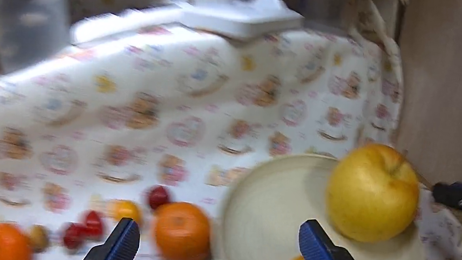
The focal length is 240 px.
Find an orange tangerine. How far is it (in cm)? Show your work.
Position in the image: (182, 232)
Edge pixels: (152, 234), (210, 234)
Apparent size = 210 - 152 = 58 px
Physical size ≈ 4.3 cm
Depth = focal length × physical size / apparent size = 240 × 4.3 / 58 = 17.8 cm
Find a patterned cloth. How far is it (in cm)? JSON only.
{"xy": [179, 114], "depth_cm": 22.8}
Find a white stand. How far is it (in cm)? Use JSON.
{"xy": [258, 11], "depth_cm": 21.3}
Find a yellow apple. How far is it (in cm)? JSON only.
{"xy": [373, 193], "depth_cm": 15.5}
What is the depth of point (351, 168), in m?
0.177
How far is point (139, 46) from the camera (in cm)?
18.0
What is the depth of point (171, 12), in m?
0.221
